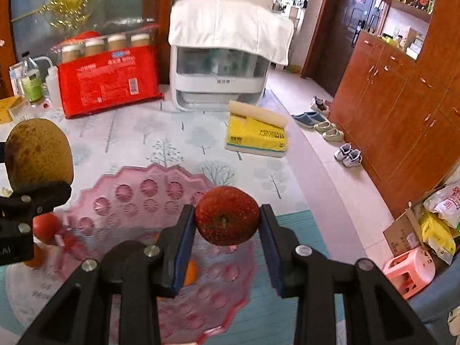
**Question:** Measure the width of the small red apple from the image. I need it in centimetres. Tell me briefly.
**Answer:** The physical width of the small red apple comes out to 3.3 centimeters.

